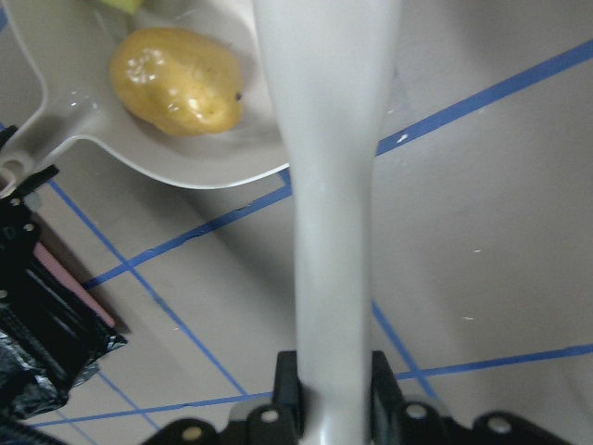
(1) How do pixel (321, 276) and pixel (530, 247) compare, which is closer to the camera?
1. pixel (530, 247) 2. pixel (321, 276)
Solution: 2
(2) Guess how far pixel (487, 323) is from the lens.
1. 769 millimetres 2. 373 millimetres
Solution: 2
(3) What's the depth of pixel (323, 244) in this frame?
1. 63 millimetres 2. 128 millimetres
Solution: 2
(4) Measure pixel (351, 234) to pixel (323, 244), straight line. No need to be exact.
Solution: 9 millimetres.
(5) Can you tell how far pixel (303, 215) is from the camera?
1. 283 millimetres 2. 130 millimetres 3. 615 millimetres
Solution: 2
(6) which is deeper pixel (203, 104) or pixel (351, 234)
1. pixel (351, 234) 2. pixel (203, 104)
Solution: 2
